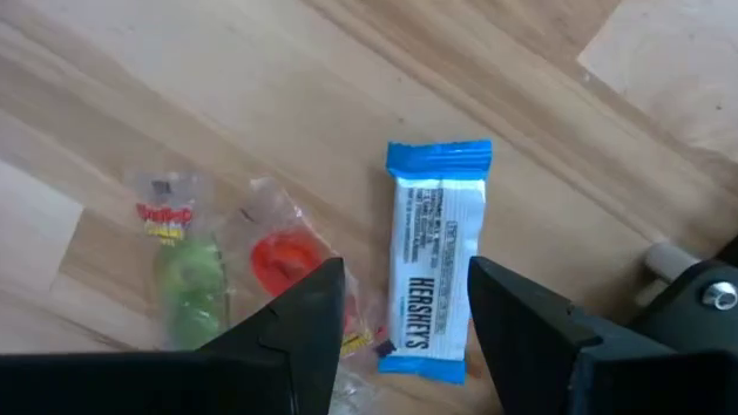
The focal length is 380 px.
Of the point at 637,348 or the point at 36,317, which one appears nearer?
the point at 637,348

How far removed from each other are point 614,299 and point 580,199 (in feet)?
0.15

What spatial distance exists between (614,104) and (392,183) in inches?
3.00

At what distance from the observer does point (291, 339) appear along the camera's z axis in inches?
2.45

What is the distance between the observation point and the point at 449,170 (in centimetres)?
12.1

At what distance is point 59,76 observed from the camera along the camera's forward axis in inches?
4.89

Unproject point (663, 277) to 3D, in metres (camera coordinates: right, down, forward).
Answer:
(0.106, 0.025, 0.134)

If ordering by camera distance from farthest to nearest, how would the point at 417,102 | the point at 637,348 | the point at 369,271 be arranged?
the point at 369,271 > the point at 417,102 > the point at 637,348

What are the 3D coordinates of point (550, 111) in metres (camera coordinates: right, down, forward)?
(0.059, -0.031, 0.123)

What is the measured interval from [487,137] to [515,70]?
22 millimetres

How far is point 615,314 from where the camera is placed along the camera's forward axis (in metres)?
0.15

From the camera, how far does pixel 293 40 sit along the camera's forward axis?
11.9cm

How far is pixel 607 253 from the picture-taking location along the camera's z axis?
138 mm

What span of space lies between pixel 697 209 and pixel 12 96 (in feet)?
0.78

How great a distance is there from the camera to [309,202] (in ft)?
0.45

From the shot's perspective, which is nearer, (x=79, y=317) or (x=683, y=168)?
(x=683, y=168)

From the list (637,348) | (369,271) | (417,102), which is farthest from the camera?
(369,271)

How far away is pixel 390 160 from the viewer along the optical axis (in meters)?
0.12

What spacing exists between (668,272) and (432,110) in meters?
0.10

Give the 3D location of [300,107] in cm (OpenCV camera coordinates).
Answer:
(-2.2, -3.3, 12.5)

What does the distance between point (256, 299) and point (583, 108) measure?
13.5 centimetres

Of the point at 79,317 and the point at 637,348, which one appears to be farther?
the point at 79,317

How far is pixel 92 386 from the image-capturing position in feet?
0.12
